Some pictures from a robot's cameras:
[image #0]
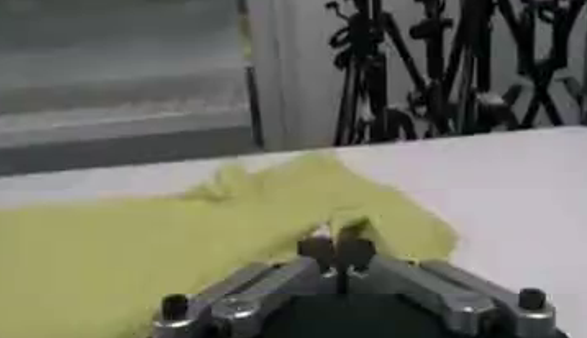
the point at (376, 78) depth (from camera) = 1.11 m
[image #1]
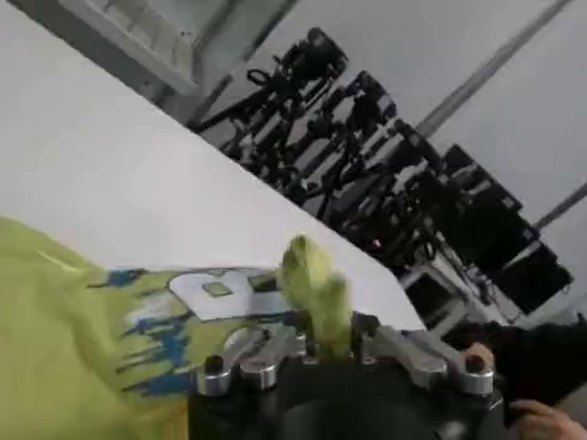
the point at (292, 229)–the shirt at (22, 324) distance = 0.44 m
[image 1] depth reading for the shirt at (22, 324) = 0.21 m
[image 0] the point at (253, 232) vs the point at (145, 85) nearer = The point at (253, 232)
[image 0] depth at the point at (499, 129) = 1.28 m
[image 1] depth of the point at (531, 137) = 2.15 m
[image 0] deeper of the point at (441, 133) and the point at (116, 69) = The point at (116, 69)
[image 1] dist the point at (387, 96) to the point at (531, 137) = 1.30 m
